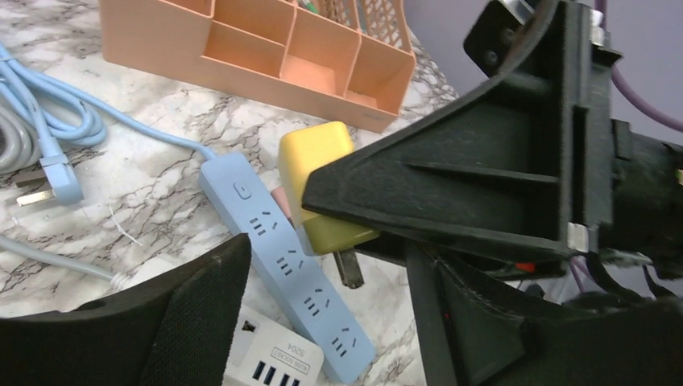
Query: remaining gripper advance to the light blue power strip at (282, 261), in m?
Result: Approx. 0.071 metres.
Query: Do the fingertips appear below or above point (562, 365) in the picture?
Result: The fingertips appear above point (562, 365) in the picture.
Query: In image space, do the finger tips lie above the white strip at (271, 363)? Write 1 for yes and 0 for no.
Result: 1.
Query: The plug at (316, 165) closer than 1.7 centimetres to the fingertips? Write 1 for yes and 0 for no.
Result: 0
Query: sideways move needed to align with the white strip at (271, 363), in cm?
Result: 4.9 centimetres left, approximately.
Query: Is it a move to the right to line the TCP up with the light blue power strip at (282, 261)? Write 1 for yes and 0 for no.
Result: 0
